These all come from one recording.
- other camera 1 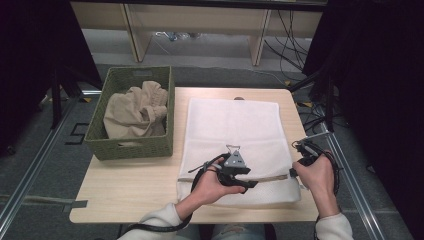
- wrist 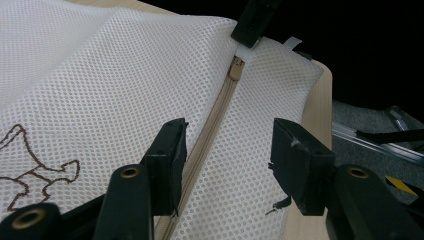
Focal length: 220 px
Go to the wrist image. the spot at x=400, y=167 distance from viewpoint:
1.05 m.
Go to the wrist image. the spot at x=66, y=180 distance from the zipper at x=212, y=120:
0.12 m.
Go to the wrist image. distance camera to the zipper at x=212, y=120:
0.19 m.
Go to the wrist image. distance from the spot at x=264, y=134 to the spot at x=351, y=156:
1.08 m.
